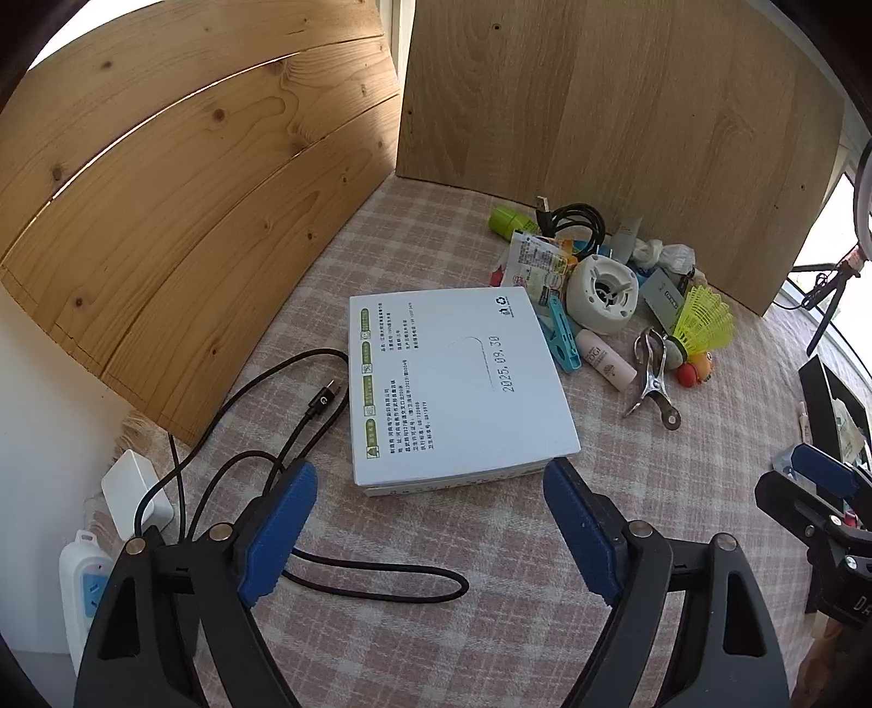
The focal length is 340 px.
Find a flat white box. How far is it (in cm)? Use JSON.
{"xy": [458, 382], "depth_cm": 15.4}
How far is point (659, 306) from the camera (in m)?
0.23
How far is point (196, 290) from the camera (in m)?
0.16
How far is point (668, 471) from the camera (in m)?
0.17
